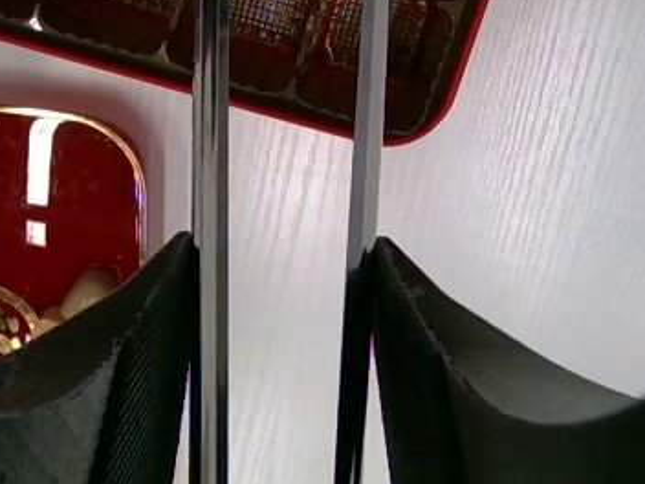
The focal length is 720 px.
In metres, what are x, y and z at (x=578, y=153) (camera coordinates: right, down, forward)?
(0.098, -0.034, 0.276)

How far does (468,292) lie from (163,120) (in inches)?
5.72

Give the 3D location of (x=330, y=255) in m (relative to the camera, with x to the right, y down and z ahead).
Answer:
(0.003, 0.005, 0.306)

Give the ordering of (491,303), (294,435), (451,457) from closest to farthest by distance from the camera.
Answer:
(451,457) < (491,303) < (294,435)

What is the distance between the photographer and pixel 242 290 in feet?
1.044

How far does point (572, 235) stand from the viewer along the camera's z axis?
0.293 metres

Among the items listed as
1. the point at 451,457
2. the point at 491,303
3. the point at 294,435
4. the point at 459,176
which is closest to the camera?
the point at 451,457

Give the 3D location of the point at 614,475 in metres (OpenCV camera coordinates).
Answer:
(0.017, 0.013, 0.043)

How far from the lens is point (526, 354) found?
90 mm

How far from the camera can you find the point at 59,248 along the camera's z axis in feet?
1.029

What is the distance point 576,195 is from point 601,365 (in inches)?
3.24

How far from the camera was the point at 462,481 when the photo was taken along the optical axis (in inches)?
2.66

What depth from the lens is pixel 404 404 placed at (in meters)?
0.097

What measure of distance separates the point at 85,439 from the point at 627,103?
9.93 inches

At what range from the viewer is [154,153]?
29.1 cm

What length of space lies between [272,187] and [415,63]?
0.082 meters

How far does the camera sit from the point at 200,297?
13.2 cm

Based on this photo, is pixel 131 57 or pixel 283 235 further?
pixel 283 235

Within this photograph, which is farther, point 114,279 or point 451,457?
point 114,279

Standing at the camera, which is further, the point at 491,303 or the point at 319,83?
the point at 491,303

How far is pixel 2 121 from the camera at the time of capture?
11.30 inches

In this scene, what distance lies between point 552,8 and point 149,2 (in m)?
0.147

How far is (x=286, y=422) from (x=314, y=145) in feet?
0.461
